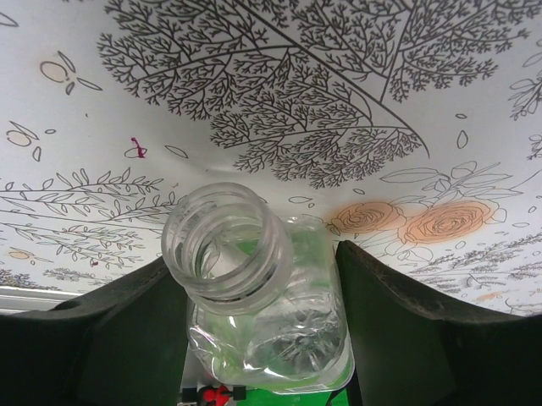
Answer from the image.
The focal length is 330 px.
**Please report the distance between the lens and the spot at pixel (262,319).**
11.7cm

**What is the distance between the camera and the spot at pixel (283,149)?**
10.2cm

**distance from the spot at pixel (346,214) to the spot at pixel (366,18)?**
8.2cm

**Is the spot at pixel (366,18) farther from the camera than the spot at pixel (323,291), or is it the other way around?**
the spot at pixel (323,291)

